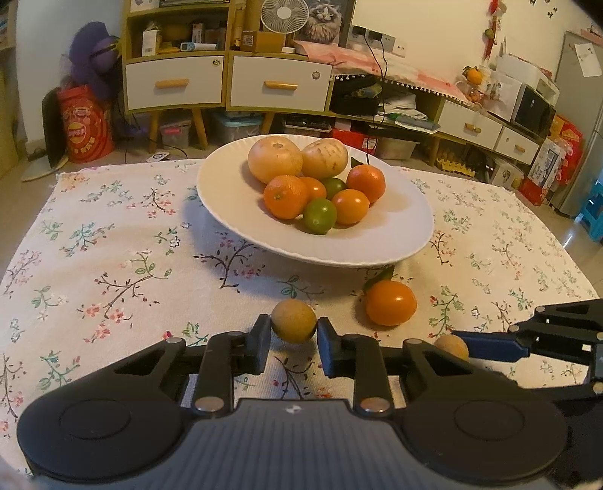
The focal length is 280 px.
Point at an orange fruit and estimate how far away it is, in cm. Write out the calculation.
Pixel: (285, 193)
Opposite edges: (263, 197), (308, 197)
Apparent span = 308 - 263 = 45 px
Physical span ≈ 3.8 cm
Depth = focal length × physical span / apparent span = 280 × 3.8 / 45 = 23.6 cm
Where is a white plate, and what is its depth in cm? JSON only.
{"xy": [396, 227], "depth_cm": 23.6}
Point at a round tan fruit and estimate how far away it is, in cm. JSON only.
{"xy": [273, 157], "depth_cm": 23.8}
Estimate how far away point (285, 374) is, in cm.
15.8
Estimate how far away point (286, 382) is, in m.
0.154
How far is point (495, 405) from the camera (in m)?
0.048
